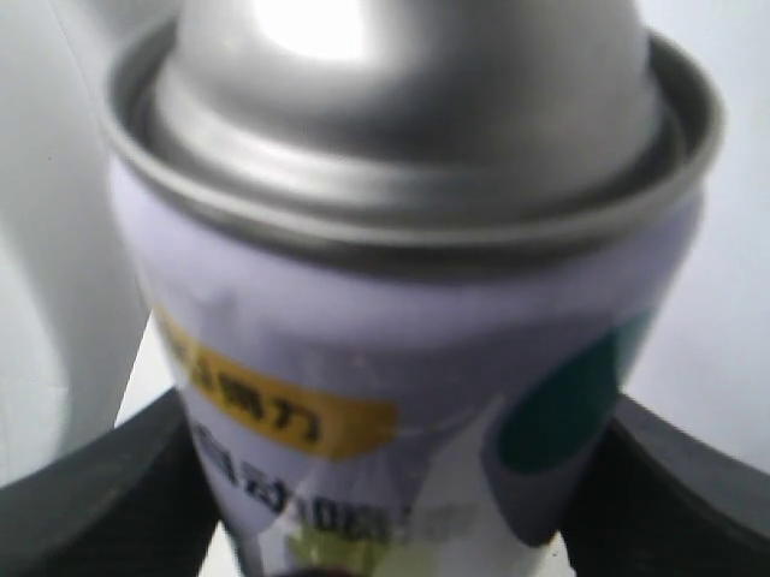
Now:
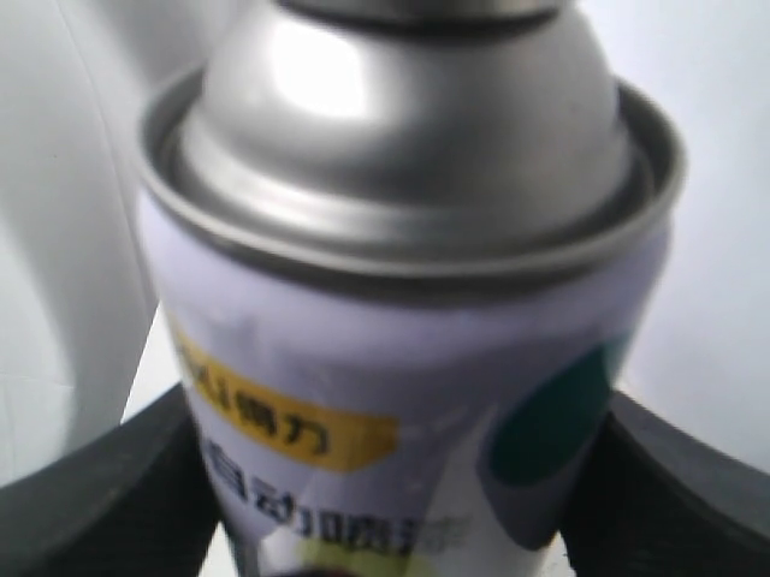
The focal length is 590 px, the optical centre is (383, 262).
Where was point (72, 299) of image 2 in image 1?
[66, 302]
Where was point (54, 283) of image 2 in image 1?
[48, 285]
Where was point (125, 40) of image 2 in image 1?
[118, 43]
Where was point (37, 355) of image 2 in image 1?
[31, 357]
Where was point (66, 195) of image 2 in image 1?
[60, 197]
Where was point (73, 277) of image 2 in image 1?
[67, 279]
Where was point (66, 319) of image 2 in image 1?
[60, 321]
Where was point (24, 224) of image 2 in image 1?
[17, 226]
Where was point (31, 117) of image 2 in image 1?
[24, 120]
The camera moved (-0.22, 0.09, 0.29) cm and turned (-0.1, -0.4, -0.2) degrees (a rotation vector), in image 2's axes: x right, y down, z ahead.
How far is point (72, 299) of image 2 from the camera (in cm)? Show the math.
Match in image 1: (66, 302)
Lens distortion: small
Without the rotation = (66, 302) rotated by (0.1, 0.4, 0.2) degrees = (71, 300)
Parallax in x = 71 - 72 = -1 px, too small to triangulate
Estimated depth: about 74.0 cm
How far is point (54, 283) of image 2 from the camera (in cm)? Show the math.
Match in image 1: (48, 285)
Lens distortion: small
Without the rotation = (48, 285) rotated by (0.1, 0.4, 0.2) degrees = (53, 283)
Parallax in x = 53 - 54 = -1 px, too small to triangulate
Estimated depth: about 71.6 cm
